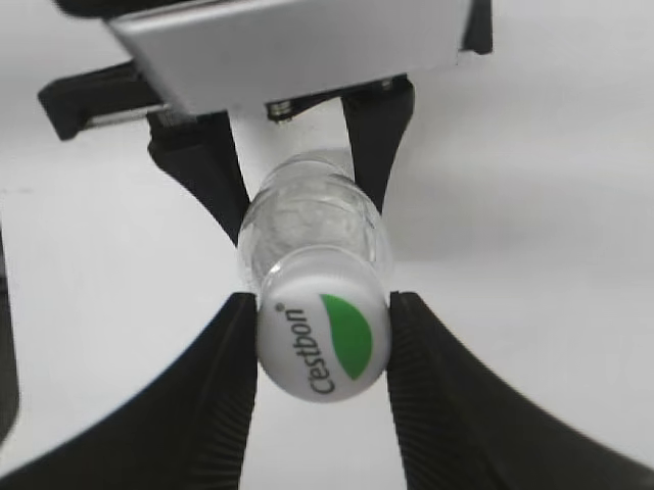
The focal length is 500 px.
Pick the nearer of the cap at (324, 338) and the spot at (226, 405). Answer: spot at (226, 405)
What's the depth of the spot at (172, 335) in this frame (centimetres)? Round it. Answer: 29
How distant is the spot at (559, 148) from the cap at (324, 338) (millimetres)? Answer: 226
